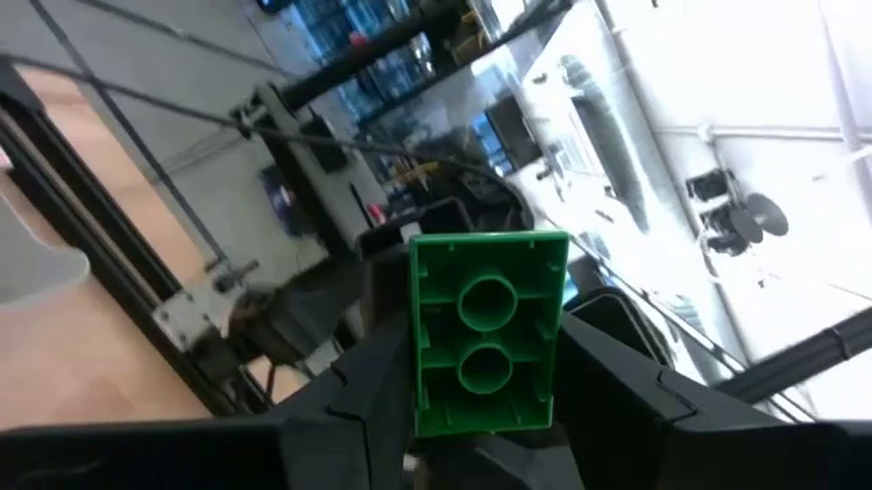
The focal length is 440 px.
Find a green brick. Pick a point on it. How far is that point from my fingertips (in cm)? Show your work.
Where the fingertips would meet: at (480, 326), depth ≈ 11.0 cm
Green brick: at (485, 334), depth ≈ 9.9 cm
Ahead = object depth - fingertip depth = 9.9 - 11.0 = -1.1 cm
Right of the fingertips ≈ 0.0 cm
Down from the fingertips ≈ 0.0 cm
Straight-line distance = √(ahead² + right² + down²) = √((-1.1)² + 0.0² + 0.0²) = 1.1 cm
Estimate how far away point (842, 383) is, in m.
3.076
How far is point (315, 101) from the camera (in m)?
0.914
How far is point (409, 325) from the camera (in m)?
0.097
